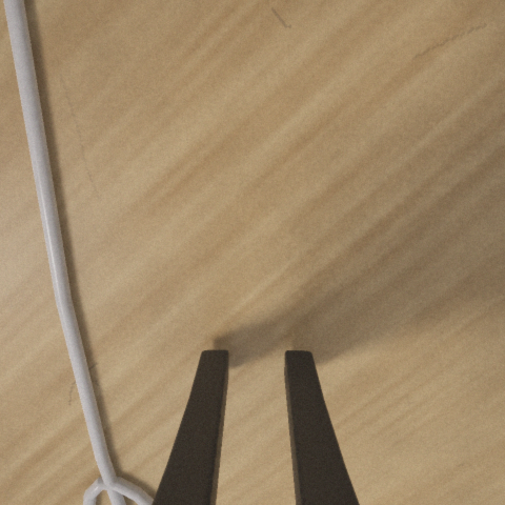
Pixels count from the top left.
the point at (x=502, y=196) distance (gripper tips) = 6.4 centimetres
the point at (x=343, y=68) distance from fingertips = 6.4 centimetres
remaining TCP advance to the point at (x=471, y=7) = 0.7 centimetres
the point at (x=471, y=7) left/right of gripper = Right
